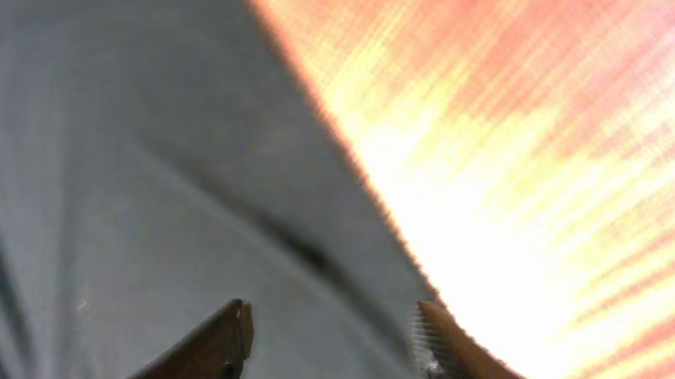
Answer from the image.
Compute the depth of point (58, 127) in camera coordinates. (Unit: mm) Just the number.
233
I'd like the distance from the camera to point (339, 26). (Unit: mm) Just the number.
143
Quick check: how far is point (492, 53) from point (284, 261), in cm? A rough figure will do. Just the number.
14
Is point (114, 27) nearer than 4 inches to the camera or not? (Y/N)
N
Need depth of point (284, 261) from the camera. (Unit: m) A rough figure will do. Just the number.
0.20
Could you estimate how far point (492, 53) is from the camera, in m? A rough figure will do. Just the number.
0.13
